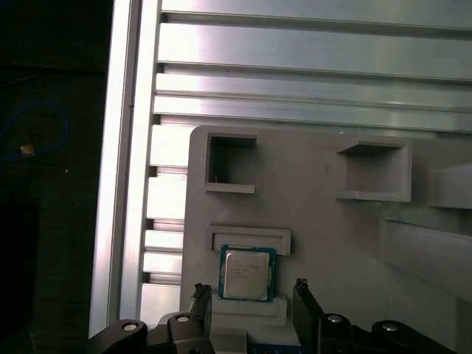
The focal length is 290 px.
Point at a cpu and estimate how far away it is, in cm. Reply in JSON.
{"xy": [247, 273], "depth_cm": 19.7}
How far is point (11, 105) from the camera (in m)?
1.089
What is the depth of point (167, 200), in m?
0.221
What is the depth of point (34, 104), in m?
1.091
